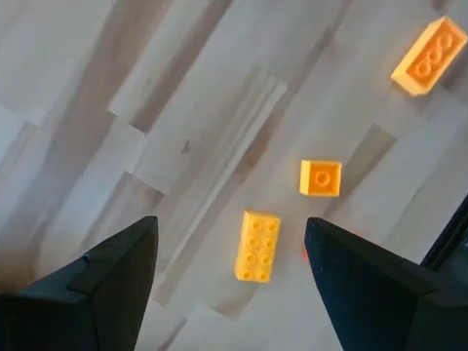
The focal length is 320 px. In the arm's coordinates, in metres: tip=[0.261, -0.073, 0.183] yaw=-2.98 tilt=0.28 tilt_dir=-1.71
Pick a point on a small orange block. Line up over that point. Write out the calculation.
Small orange block: pixel (442, 42)
Where the gripper would land: (202, 182)
Offset right in the picture ~ 0.225 m
Offset up in the picture ~ 0.131 m
Picture right, in the arm's axes = (cos(yaw), sin(yaw)) = (cos(-2.98), sin(-2.98)) = (-0.987, -0.161)
Picture up, in the arm's axes = (-sin(yaw), cos(yaw)) = (0.161, -0.987)
Move = offset right * picture right + offset up * picture up = 0.225 * (-0.987, -0.161) + 0.131 * (0.161, -0.987) = (-0.201, -0.166) m
Goal = tip + move = (0.261, -0.073) + (-0.201, -0.166) = (0.060, -0.239) m
Length of the move = sqrt((-0.201)**2 + (-0.166)**2) = 0.261 m
Lined up before moving (within 0.02 m)? 0.261 >= 0.02, so no
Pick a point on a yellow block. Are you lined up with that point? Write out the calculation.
Yellow block: pixel (261, 223)
Where the gripper would land: (202, 182)
Offset right in the picture ~ 0.054 m
Offset up in the picture ~ -0.037 m
Picture right, in the arm's axes = (cos(yaw), sin(yaw)) = (cos(-2.98), sin(-2.98)) = (-0.987, -0.161)
Picture up, in the arm's axes = (-sin(yaw), cos(yaw)) = (0.161, -0.987)
Move = offset right * picture right + offset up * picture up = 0.054 * (-0.987, -0.161) + (-0.037) * (0.161, -0.987) = (-0.059, 0.028) m
Goal = tip + move = (0.261, -0.073) + (-0.059, 0.028) = (0.202, -0.045) m
Length of the move = sqrt((-0.059)**2 + 0.028**2) = 0.065 m
Lined up (within 0.02 m)? 0.065 >= 0.02, so no
